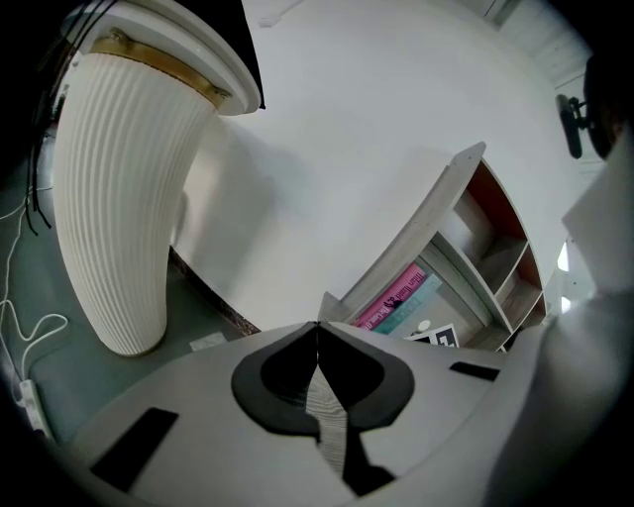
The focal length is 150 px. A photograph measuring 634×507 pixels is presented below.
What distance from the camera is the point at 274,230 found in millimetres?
470

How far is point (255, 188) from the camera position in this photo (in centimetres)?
45.1

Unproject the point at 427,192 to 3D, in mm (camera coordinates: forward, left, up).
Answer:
(355, -322, 169)

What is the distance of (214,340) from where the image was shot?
1.607 feet

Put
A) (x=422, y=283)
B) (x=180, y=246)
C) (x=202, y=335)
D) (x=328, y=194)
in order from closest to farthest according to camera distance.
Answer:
(x=422, y=283) → (x=328, y=194) → (x=202, y=335) → (x=180, y=246)

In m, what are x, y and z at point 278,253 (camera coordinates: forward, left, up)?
(0.485, 0.120, -0.005)

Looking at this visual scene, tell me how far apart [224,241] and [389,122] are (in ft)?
2.238

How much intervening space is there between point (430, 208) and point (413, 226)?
63 mm

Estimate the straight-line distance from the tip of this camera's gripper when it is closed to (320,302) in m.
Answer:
0.405

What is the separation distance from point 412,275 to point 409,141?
381mm

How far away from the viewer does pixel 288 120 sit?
38.0 cm

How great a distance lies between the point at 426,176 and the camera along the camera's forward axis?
0.345 meters

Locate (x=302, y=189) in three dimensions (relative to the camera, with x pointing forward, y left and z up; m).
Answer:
(0.425, 0.038, 0.184)

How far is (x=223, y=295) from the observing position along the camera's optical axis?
57.7 centimetres

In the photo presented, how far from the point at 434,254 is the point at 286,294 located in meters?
0.498

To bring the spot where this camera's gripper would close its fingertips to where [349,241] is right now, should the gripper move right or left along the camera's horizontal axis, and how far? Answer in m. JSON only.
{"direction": "right", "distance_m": 0.092}

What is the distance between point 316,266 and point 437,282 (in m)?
0.328

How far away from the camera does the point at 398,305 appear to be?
0.282m

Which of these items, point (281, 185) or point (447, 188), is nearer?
point (447, 188)

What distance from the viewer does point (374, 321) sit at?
0.299 meters

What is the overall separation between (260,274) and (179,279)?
47.6cm

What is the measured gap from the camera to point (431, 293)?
0.256m

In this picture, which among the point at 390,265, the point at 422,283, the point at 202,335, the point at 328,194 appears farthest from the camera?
the point at 202,335

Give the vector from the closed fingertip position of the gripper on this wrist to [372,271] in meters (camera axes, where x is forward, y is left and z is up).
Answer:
(0.310, -0.161, -0.006)

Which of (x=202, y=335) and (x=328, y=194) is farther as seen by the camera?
(x=202, y=335)

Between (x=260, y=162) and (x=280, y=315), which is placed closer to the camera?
(x=260, y=162)

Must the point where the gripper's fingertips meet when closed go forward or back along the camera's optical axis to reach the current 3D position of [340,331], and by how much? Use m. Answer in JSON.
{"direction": "back", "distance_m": 0.020}
